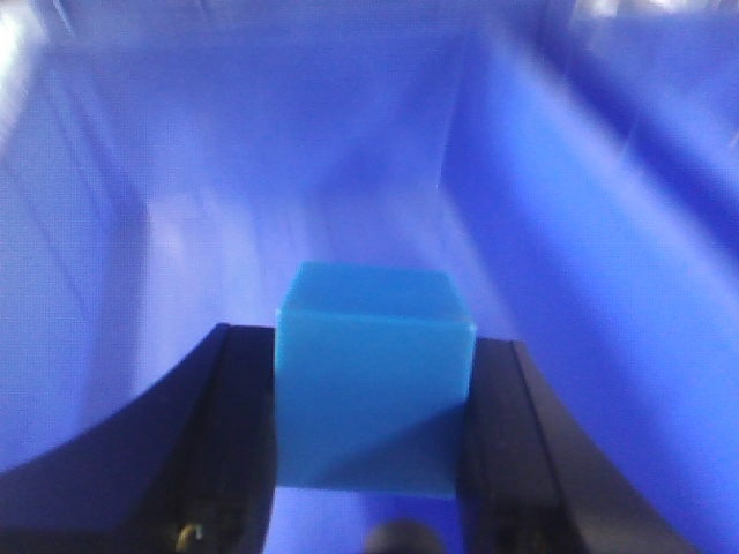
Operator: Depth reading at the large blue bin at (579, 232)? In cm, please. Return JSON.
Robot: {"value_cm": 32.3}
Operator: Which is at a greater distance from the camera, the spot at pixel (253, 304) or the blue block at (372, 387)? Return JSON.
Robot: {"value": "spot at pixel (253, 304)"}
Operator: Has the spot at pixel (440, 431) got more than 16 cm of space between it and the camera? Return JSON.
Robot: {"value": false}
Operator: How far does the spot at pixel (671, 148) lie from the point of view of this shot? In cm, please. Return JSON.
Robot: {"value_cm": 33.8}
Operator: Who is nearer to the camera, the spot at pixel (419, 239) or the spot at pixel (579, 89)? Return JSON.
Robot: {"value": "spot at pixel (579, 89)"}
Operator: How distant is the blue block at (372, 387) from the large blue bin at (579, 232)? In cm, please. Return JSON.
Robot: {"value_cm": 26.1}
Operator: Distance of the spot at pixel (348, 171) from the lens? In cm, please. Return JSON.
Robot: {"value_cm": 50.5}
